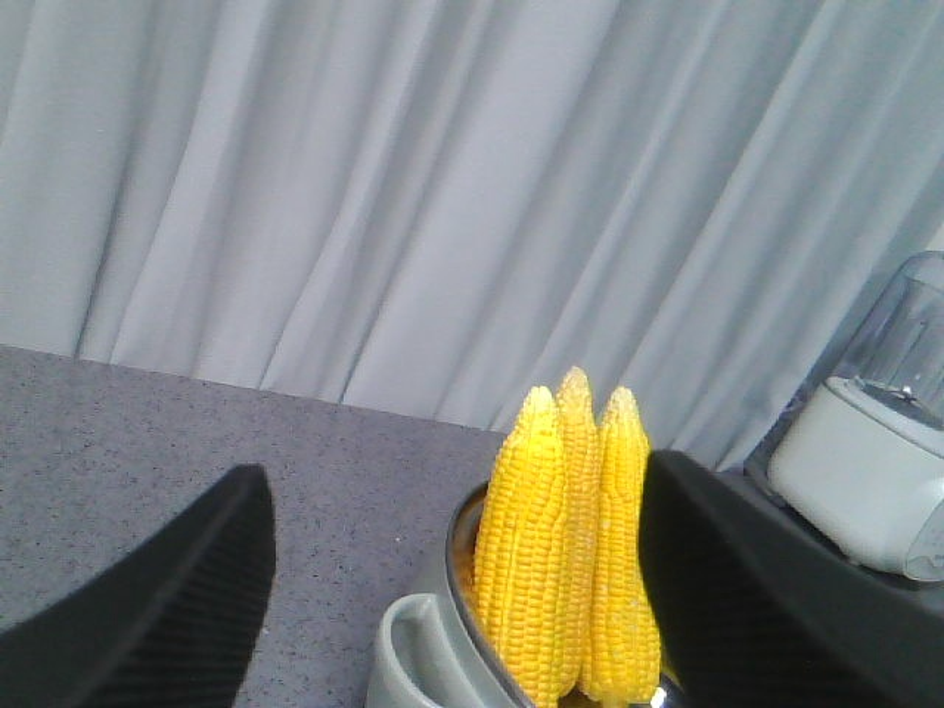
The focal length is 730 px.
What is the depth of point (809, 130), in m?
0.784
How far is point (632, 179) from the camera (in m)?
0.729
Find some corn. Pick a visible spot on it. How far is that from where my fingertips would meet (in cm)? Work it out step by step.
Where the fingertips would meet: at (456, 506), depth: about 12.0 cm
Corn: at (519, 571), depth: about 35.3 cm
Forward = object depth - fingertip depth = 35.3 - 12.0 = 23.3 cm
Right of the fingertips: about 3.1 cm
Down from the fingertips: about 8.9 cm
Straight-line distance = sqrt(forward^2 + right^2 + down^2) = sqrt(23.3^2 + 3.1^2 + 8.9^2) = 25.1 cm
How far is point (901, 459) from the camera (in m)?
0.813
